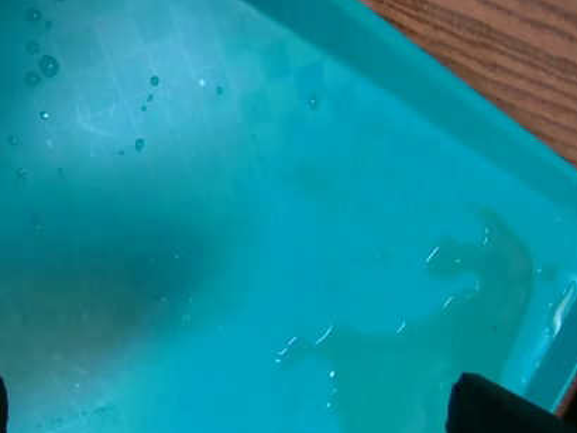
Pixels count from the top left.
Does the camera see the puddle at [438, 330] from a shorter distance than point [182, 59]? No
